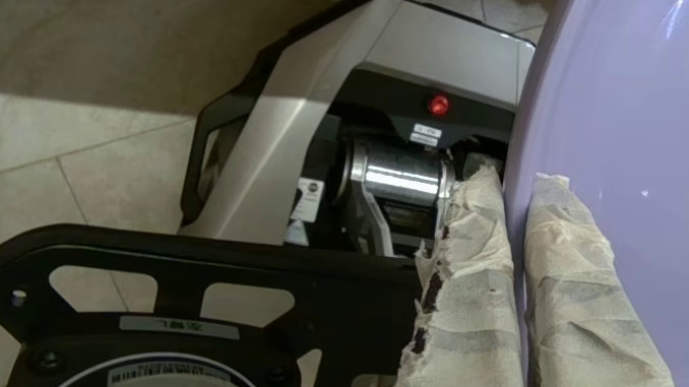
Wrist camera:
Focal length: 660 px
Say the depth of the spot at pixel [291, 147]. Use mm.
The depth of the spot at pixel [291, 147] is 887 millimetres.

Estimate the distance that separates the spot at pixel [167, 208] and the spot at pixel [360, 163]. Use mm.
The Euclidean distance from the spot at pixel [167, 208] to the spot at pixel [360, 163] measures 349 millimetres.

How far off is the spot at pixel [167, 208] from whoever took this picture? Use mm.
In camera coordinates, the spot at pixel [167, 208] has a depth of 1121 millimetres.

Work out whether the spot at pixel [327, 67] or the spot at pixel [536, 4] is the more distant one.
Between the spot at pixel [536, 4] and the spot at pixel [327, 67], the one that lies farther from the camera is the spot at pixel [536, 4].

If I'm looking through this camera, how far away is the spot at pixel [216, 69]? Use mm.
The spot at pixel [216, 69] appears at a camera distance of 1068 millimetres.

How far off is the spot at pixel [302, 11] from whoever took this picture? Use mm.
The camera sees the spot at pixel [302, 11] at a depth of 1066 millimetres.

Estimate the true distance between the spot at pixel [291, 147] and the spot at pixel [216, 69]. Use mm.
The spot at pixel [291, 147] and the spot at pixel [216, 69] sit about 254 millimetres from each other.

Depth of the spot at pixel [360, 163] from the viewer? Use mm.
The distance between the lens and the spot at pixel [360, 163] is 961 millimetres.

